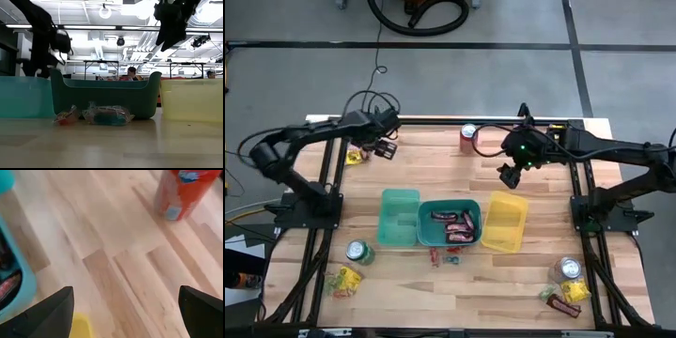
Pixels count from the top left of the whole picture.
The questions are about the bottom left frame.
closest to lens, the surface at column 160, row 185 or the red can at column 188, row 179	red can at column 188, row 179
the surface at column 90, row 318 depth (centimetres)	29.3
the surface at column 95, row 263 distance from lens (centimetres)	31.6
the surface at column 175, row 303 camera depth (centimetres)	29.6
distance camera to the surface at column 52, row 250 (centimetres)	32.3
